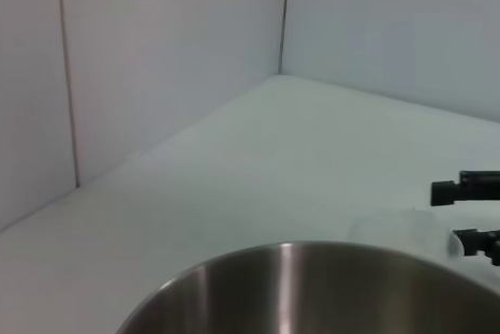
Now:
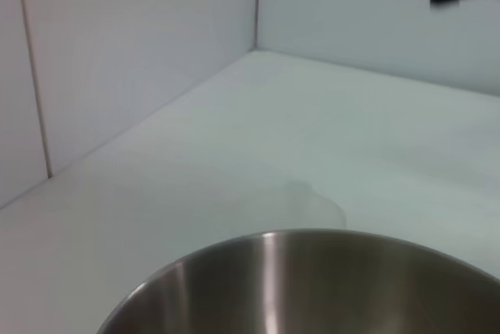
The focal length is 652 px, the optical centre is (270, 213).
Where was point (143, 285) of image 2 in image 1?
[168, 283]
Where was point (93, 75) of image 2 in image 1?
[125, 92]
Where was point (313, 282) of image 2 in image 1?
[326, 294]
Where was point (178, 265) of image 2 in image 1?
[200, 269]
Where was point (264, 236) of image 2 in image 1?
[282, 246]
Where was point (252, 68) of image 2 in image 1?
[276, 91]
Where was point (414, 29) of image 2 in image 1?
[434, 60]
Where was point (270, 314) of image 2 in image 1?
[285, 322]
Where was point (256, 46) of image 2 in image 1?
[281, 70]
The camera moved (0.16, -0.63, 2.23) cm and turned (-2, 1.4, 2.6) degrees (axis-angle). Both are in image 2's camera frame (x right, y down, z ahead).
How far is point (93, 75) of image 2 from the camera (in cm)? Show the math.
Match in image 1: (125, 92)
Lens distortion: small
With the camera's turn undone = (125, 92) rotated by (2, -1.4, -2.6) degrees = (101, 75)
Parallax in x = 101 - 93 = 8 px, too small to triangulate
Depth ~ 57.9 cm
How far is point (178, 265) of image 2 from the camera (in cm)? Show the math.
Match in image 1: (200, 269)
Lens distortion: small
With the camera's turn undone = (200, 269) rotated by (2, -1.4, -2.6) degrees = (186, 250)
Parallax in y = 250 - 265 = -15 px
Pixels from centre = 250 - 213 = 37 px
Depth = (focal length * move down - pixels from centre * move ahead) / parallax = (652 * (-0.63) - 37 * 2.23) / (-15) = (-410.76 - 82.51) / (-15) = -493.27 / (-15) = 32.9 cm
